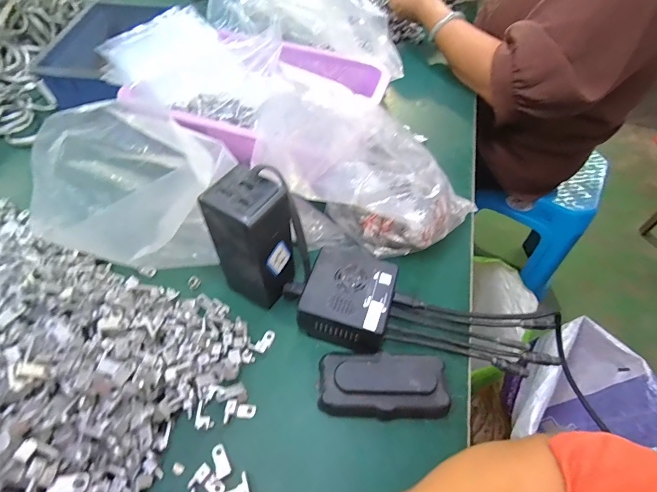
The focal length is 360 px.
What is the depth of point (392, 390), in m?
0.288
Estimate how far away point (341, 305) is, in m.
0.315
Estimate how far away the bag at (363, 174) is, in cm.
39.7
